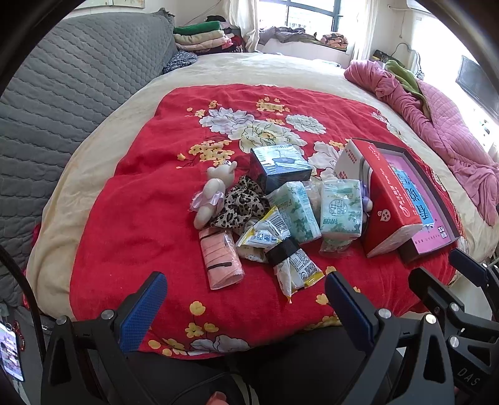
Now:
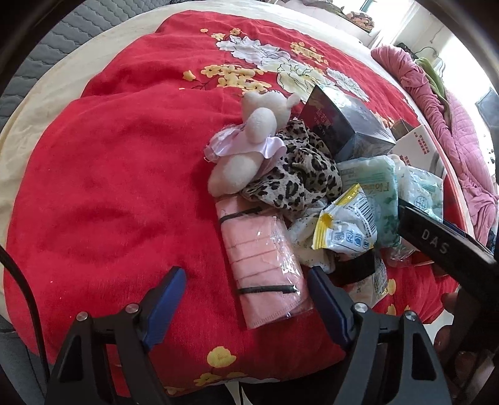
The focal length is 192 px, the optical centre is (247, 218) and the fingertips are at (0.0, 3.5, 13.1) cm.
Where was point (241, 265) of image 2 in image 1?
[207, 257]
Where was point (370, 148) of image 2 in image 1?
[287, 179]
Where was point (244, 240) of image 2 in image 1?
[209, 246]
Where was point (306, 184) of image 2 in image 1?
[239, 212]
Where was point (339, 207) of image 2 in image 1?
[260, 222]
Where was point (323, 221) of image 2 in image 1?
[251, 231]
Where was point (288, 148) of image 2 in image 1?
[233, 195]
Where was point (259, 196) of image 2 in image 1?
[214, 224]
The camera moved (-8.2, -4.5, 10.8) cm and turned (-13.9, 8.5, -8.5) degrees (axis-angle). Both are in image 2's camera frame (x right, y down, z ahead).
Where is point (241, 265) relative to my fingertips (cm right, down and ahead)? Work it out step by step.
Match in image 1: (207, 257)
Lens distortion: small
Without the rotation = (207, 257) rotated by (13.9, -8.5, 8.5) degrees = (175, 202)
Disparity in x = 175 − 241 = -66 px
Pixels from centre = 175 − 247 = -72 px
Depth = (focal length × move right − pixels from centre × move ahead) ÷ disparity = (192 × (-8.2) − (-72) × 10.8) ÷ (-66) = (-1574.4 − (-777.6)) ÷ (-66) = -796.8 ÷ (-66) = 12.1 cm
Right of the camera = (x − centre x) × depth ÷ focal length = (241 − 247) × 12.1 ÷ 192 = -0.4 cm
Down from the camera = (y − centre y) × depth ÷ focal length = (265 − 218) × 12.1 ÷ 192 = 3.0 cm
From the fingertips = (right, down, depth) − fingertips = (-0.4, 3.0, 12.1) − (0.0, 3.5, 13.1) = (-0.4, -0.5, -1.0) cm
Between the fingers? yes
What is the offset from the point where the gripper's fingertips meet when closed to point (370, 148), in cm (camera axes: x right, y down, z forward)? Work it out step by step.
Match in image 1: (287, 179)
Lens distortion: too large to triangulate
Depth ≈ 13.9 cm
Right of the camera ≈ 11.0 cm
Down from the camera ≈ -6.3 cm
From the fingertips = (right, down, depth) − fingertips = (11.0, -6.3, 13.9) − (0.0, 3.5, 13.1) = (11.0, -9.8, 0.8) cm
Between the fingers? no
